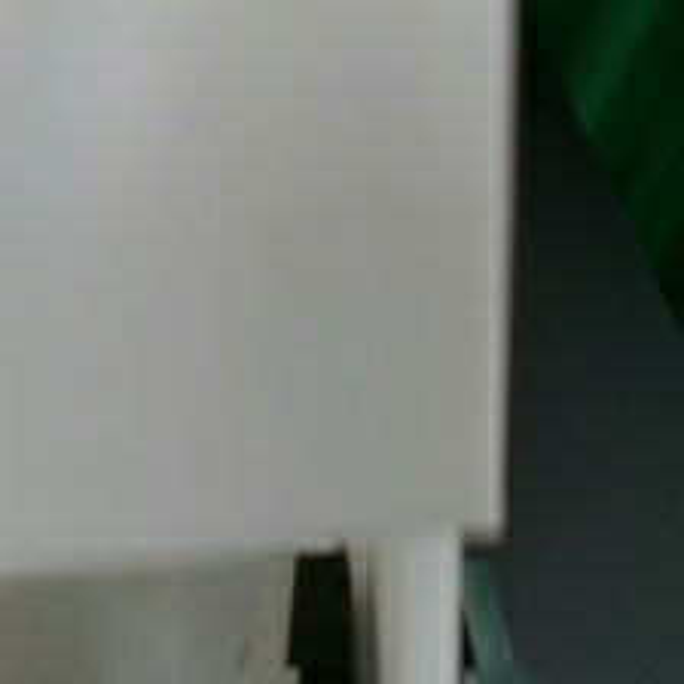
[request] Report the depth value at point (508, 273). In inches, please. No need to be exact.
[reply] 12
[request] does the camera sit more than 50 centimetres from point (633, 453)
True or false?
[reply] false
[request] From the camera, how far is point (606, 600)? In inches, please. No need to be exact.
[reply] 8
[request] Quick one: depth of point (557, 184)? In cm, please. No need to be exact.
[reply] 36
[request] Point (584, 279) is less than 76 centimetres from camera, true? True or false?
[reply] true
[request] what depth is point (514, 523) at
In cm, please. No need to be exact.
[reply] 22
